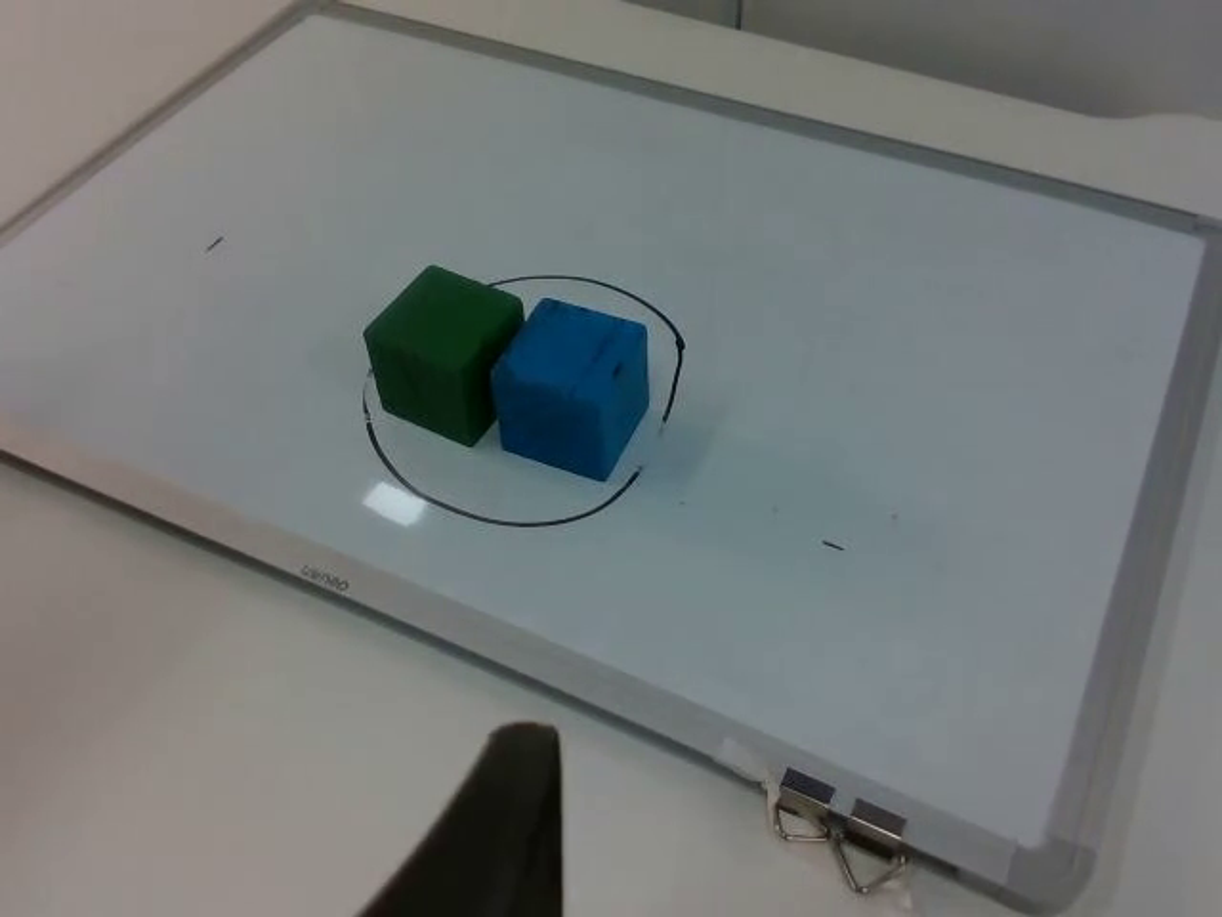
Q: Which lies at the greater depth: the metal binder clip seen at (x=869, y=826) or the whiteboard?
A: whiteboard
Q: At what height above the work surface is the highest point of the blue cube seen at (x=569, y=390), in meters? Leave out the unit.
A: 0.057
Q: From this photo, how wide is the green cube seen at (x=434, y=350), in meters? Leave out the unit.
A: 0.054
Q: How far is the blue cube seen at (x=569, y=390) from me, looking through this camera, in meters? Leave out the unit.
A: 0.457
